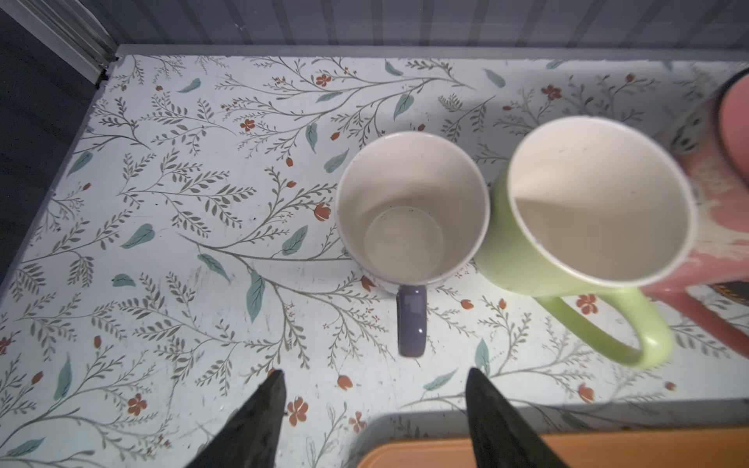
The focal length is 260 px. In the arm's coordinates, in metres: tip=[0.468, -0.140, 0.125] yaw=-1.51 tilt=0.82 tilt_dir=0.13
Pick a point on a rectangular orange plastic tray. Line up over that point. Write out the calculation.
Rectangular orange plastic tray: pixel (680, 447)
Going straight down, the gripper lands at: (384, 360)
Error right in the picture: about 0.192 m
Error up in the picture: about -0.049 m
Picture right, in the arm's axes = (cos(yaw), sin(yaw)) = (cos(-1.51), sin(-1.51)) = (0.061, -0.998)
Picture up, in the arm's axes = (-sin(yaw), cos(yaw)) = (0.998, 0.061)
Move = error right * picture right + error up * picture up = 0.192 * (0.061, -0.998) + (-0.049) * (0.998, 0.061) = (-0.037, -0.195) m
Goal = tip + move = (0.468, -0.140) + (-0.037, -0.195) = (0.431, -0.335) m
Distance to move = sqrt((-0.037)^2 + (-0.195)^2) = 0.198 m
Lined up already (within 0.02 m)? 0.198 >= 0.02, so no
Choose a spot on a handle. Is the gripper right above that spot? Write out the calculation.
Handle: pixel (412, 295)
Going straight down, the gripper lands at: (384, 360)
Error right in the picture: about 0.018 m
Error up in the picture: about 0.036 m
Picture right, in the arm's axes = (cos(yaw), sin(yaw)) = (cos(-1.51), sin(-1.51)) = (0.061, -0.998)
Picture up, in the arm's axes = (-sin(yaw), cos(yaw)) = (0.998, 0.061)
Move = error right * picture right + error up * picture up = 0.018 * (0.061, -0.998) + 0.036 * (0.998, 0.061) = (0.037, -0.016) m
Goal = tip + move = (0.468, -0.140) + (0.037, -0.016) = (0.505, -0.156) m
Distance to move = sqrt(0.037^2 + (-0.016)^2) = 0.040 m
Lined up (within 0.02 m)? 0.040 >= 0.02, so no
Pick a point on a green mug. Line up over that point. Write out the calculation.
Green mug: pixel (594, 221)
Going straight down, the gripper lands at: (384, 360)
Error right in the picture: about 0.134 m
Error up in the picture: about 0.078 m
Picture right, in the arm's axes = (cos(yaw), sin(yaw)) = (cos(-1.51), sin(-1.51)) = (0.061, -0.998)
Picture up, in the arm's axes = (-sin(yaw), cos(yaw)) = (0.998, 0.061)
Move = error right * picture right + error up * picture up = 0.134 * (0.061, -0.998) + 0.078 * (0.998, 0.061) = (0.086, -0.129) m
Goal = tip + move = (0.468, -0.140) + (0.086, -0.129) = (0.554, -0.269) m
Distance to move = sqrt(0.086^2 + (-0.129)^2) = 0.155 m
Lined up already (within 0.02 m)? 0.155 >= 0.02, so no
